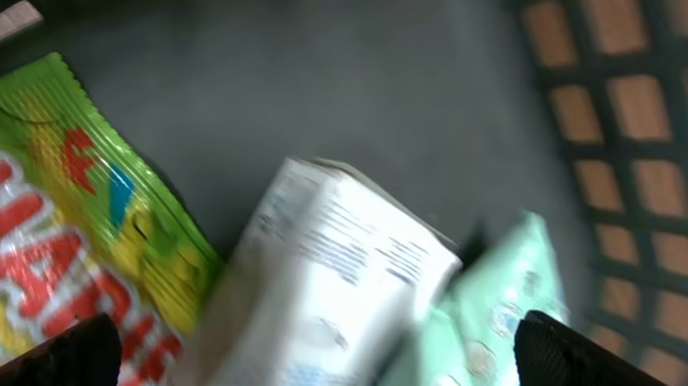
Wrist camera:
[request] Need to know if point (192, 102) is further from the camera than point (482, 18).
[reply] No
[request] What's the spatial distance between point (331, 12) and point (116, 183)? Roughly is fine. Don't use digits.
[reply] Four inches
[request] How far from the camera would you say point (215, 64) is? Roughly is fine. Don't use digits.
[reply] Five inches
